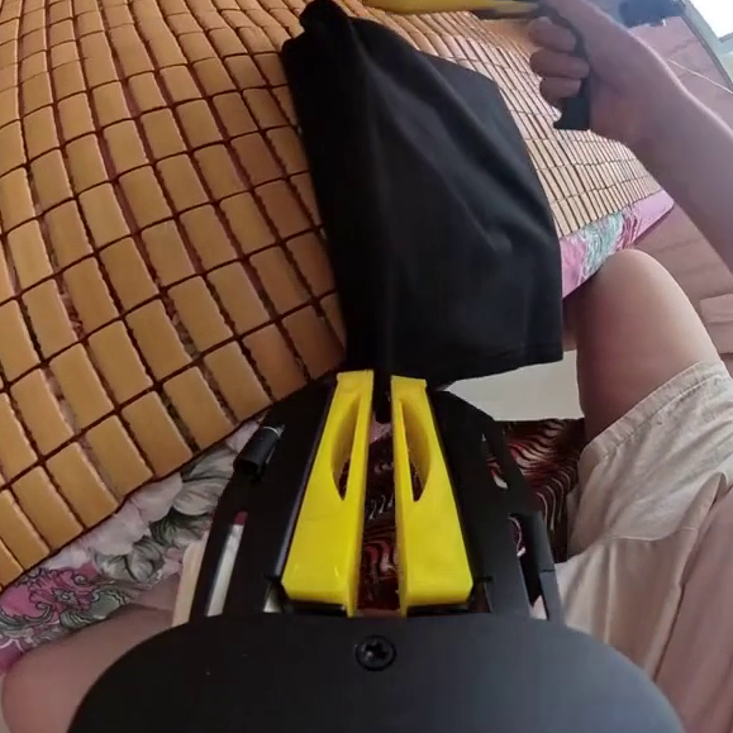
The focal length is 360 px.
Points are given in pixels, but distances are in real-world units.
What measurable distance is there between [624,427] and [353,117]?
1.193 ft

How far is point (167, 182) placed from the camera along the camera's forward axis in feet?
0.58

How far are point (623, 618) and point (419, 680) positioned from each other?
255 millimetres

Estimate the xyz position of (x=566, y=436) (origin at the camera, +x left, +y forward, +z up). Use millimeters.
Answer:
(-243, 388, -85)

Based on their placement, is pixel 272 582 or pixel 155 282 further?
pixel 155 282

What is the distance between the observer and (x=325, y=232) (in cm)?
21.5

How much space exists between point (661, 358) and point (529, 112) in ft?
1.16

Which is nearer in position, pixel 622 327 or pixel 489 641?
pixel 489 641

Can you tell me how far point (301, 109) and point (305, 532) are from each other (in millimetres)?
264

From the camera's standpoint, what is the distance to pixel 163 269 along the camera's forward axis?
0.17 metres

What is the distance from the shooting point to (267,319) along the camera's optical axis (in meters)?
0.19

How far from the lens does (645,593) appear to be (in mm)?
173

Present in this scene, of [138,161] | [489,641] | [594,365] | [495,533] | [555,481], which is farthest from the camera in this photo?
[594,365]

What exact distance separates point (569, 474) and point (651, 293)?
27.5 centimetres

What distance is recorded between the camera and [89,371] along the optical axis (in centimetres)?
15.0

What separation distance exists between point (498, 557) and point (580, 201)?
0.48m

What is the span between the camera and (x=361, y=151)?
196mm

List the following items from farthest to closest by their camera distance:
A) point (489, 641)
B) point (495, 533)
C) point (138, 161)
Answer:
point (138, 161), point (495, 533), point (489, 641)

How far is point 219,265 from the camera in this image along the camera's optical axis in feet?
0.61

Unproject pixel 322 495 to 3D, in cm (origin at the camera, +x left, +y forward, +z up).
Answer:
(1.0, 7.8, -2.9)

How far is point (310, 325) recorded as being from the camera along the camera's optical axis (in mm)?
205

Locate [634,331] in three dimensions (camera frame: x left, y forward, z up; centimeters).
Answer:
(-32.8, 36.0, 4.5)

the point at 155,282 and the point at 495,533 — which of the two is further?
the point at 155,282
